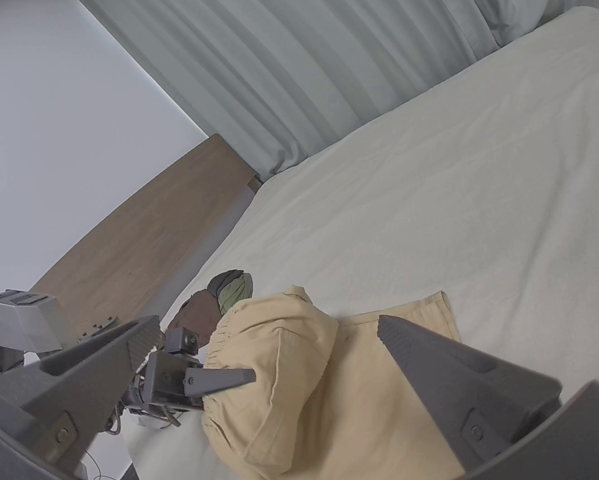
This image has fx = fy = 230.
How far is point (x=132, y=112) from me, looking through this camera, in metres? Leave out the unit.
1.038
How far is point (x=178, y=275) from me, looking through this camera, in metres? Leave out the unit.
1.031
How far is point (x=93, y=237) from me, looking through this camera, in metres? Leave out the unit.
0.788
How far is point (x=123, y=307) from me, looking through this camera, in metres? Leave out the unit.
0.818
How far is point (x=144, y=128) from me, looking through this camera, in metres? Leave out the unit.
1.083
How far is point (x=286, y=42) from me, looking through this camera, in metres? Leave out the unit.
0.873
